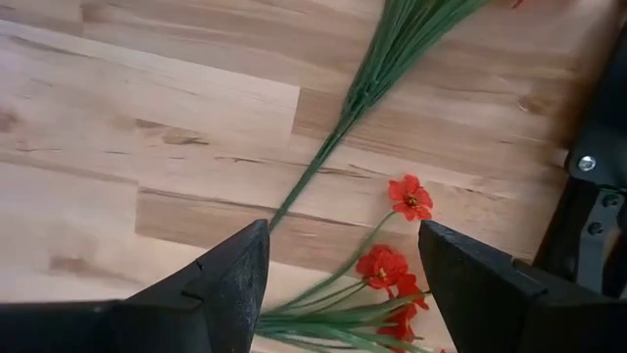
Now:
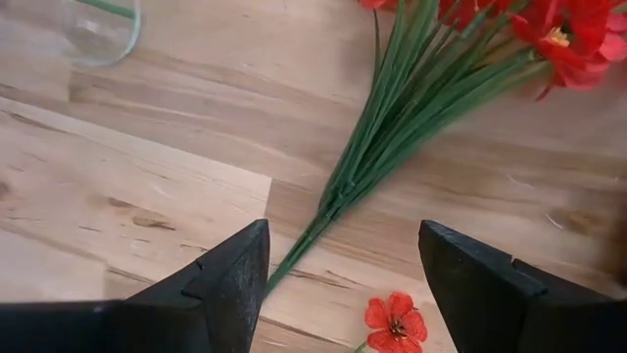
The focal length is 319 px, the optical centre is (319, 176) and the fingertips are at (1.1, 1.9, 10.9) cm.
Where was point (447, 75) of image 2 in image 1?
out of view
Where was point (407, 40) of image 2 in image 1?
out of view
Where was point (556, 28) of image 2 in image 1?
out of view
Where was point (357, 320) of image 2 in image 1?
[376, 204]
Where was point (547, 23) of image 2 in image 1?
out of view
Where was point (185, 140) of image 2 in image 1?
[212, 56]
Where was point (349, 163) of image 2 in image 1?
[372, 65]
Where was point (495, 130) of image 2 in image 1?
[481, 35]
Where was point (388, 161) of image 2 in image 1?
[404, 61]
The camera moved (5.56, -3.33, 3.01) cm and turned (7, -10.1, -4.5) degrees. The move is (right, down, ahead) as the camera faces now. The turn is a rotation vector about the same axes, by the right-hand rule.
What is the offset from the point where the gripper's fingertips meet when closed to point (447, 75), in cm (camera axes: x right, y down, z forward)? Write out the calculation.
Same point in image 1: out of view, so can't triangulate
Depth by eye ≈ 14.5 cm
Right of the camera = (x − centre x) × depth / focal length = (447 − 319) × 14.5 / 319 = 5.8 cm
Down from the camera = (y − centre y) × depth / focal length = (75 − 176) × 14.5 / 319 = -4.6 cm
From the fingertips = (right, down, depth) − fingertips = (5.8, -4.6, 14.5) − (1.1, 1.9, 10.9) = (4.7, -6.5, 3.6) cm
Would closing now pinch that exact spot? no
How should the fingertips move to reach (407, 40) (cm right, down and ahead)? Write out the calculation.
Same point in image 1: out of view, so can't triangulate
Depth by eye ≈ 15.1 cm
Right of the camera = (x − centre x) × depth / focal length = (407 − 319) × 15.1 / 319 = 4.2 cm
Down from the camera = (y − centre y) × depth / focal length = (40 − 176) × 15.1 / 319 = -6.4 cm
From the fingertips = (right, down, depth) − fingertips = (4.2, -6.4, 15.1) − (1.1, 1.9, 10.9) = (3.1, -8.3, 4.2) cm
Would closing now pinch that exact spot? no
